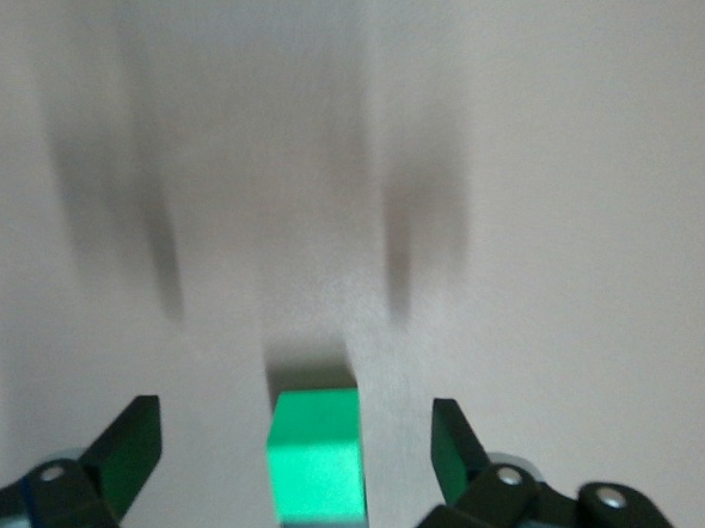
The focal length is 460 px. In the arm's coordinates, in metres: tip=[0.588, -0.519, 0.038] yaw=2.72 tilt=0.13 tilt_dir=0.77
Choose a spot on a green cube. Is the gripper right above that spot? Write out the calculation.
Green cube: at (317, 456)
Spot straight below the gripper: (307, 371)
Gap right in the picture ≈ 0.007 m
Gap up in the picture ≈ -0.011 m
Picture right, in the arm's axes = (cos(yaw), sin(yaw)) = (cos(2.72), sin(2.72)) = (-0.912, 0.409)
Picture up, in the arm's axes = (-sin(yaw), cos(yaw)) = (-0.409, -0.912)
Move = gap right * picture right + gap up * picture up = 0.007 * (-0.912, 0.409) + (-0.011) * (-0.409, -0.912) = (-0.002, 0.013) m
New position = tip + move = (0.588, -0.519) + (-0.002, 0.013) = (0.586, -0.506) m
Length of the move = sqrt((-0.002)^2 + 0.013^2) = 0.013 m
Lined up (within 0.02 m)? 0.013 < 0.02, so yes
